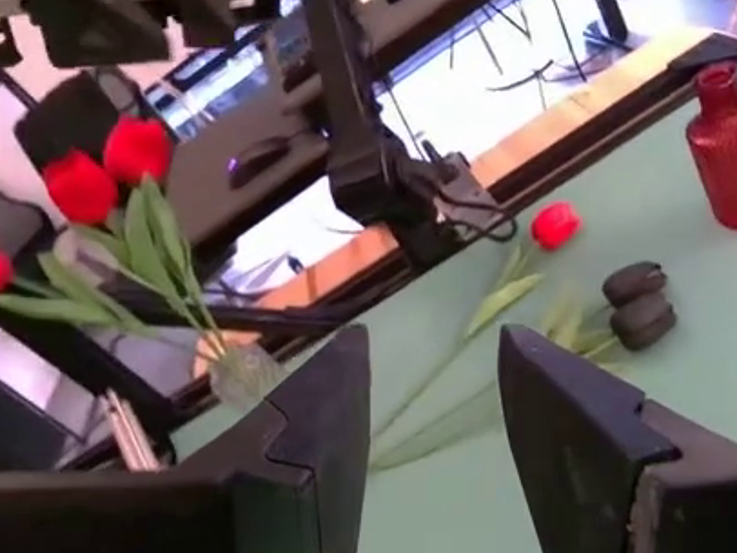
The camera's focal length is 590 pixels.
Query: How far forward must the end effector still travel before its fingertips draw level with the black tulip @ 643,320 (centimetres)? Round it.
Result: Close to 28 cm.
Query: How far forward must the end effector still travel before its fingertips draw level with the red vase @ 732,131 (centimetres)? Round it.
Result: Close to 32 cm.
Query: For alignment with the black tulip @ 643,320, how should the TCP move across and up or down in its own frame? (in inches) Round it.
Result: Aligning the claw with the black tulip @ 643,320 in the gripper's frame takes 7 in right and 6 in down.
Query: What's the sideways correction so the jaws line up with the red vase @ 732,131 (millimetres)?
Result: 229 mm right.
